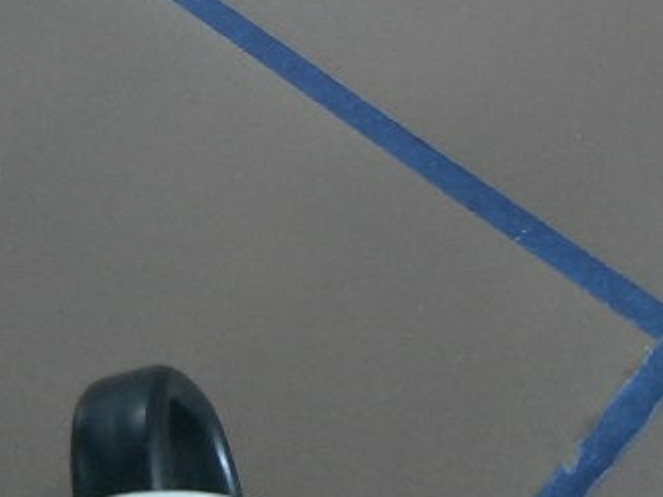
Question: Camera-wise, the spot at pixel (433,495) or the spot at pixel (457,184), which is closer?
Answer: The spot at pixel (433,495)

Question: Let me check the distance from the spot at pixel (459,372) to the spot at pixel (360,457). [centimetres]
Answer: 3.4 cm

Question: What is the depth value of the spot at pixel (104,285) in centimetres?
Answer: 26.8 cm

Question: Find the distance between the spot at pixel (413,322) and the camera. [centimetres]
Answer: 25.0 cm

